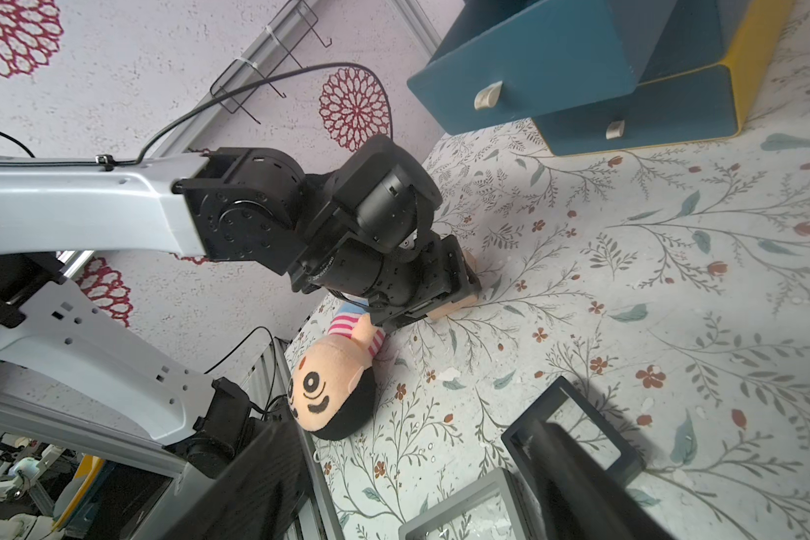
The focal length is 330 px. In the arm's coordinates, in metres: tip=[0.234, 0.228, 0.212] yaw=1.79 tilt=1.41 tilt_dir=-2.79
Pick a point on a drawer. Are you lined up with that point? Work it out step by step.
Drawer: pixel (566, 44)
Where the gripper would land if lowered straight down: below the image
Offset right in the image ≈ 0.112 m
Offset up in the image ≈ 0.184 m
Image right, in the arm's axes = (cos(yaw), sin(yaw)) = (cos(1.79), sin(1.79)) = (-0.217, 0.976)
Image up, in the arm's axes = (-sin(yaw), cos(yaw)) = (-0.976, -0.217)
Move = offset right × image right + offset up × image up = 0.112 × (-0.217, 0.976) + 0.184 × (-0.976, -0.217) = (-0.204, 0.069) m
Goal = tip + move = (0.234, 0.228) + (-0.204, 0.069) = (0.030, 0.297) m
Distance to move = √((-0.204)² + 0.069²) = 0.215 m
Lined up (within 0.02 m)? 0.215 ≥ 0.02, so no
